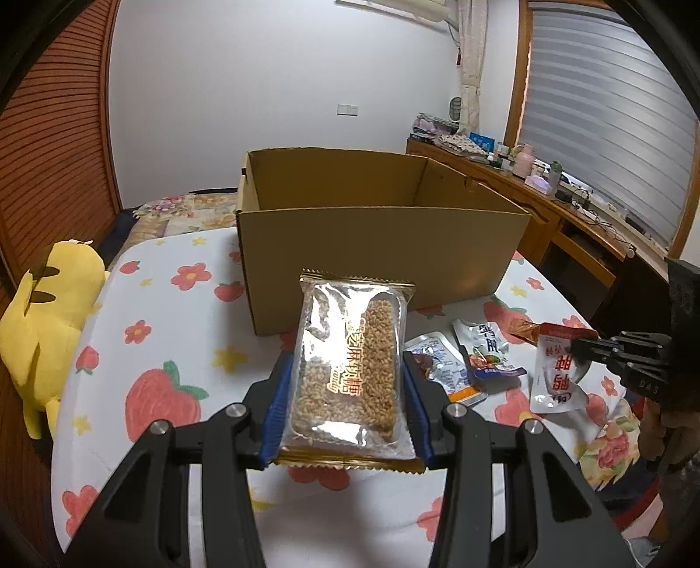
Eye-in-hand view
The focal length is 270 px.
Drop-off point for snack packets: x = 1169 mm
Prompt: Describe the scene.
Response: A black gripper holds a clear-wrapped snack over a table with a white cloth patterned with strawberries and flowers. An open cardboard box and several snack packets sit on the table, and another gripper at the right holds a red and white packet. A yellow plush toy is on the left, and a wooden counter runs below a window with blinds at the back.

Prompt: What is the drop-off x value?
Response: The drop-off x value is 1169 mm.

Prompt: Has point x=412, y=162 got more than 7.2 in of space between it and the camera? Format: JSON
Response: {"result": true}

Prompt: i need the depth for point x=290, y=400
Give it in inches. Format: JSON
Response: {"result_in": 3.8}

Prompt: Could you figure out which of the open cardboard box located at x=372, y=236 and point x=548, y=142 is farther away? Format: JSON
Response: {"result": "point x=548, y=142"}

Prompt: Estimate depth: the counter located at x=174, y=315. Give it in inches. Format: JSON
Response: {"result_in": 9.5}

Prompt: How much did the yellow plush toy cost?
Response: I can't tell the plush toy's price from the photo.

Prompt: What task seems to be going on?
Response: Packaged snacks seem to be getting picked up, probably to be packed into the cardboard box.

